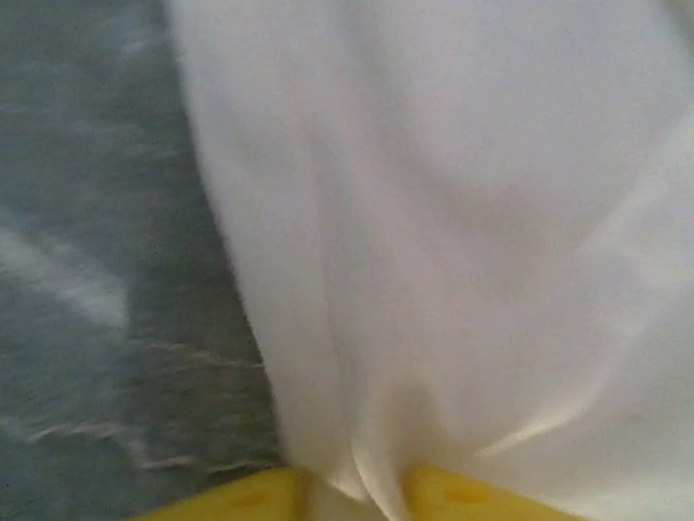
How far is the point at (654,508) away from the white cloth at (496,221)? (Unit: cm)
5.8 cm
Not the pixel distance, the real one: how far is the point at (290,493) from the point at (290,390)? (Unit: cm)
1.5 cm
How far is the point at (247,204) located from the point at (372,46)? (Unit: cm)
2.7 cm
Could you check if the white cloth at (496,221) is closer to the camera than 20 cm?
Yes
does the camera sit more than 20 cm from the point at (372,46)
No
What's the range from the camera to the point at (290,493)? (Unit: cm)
7.8 cm
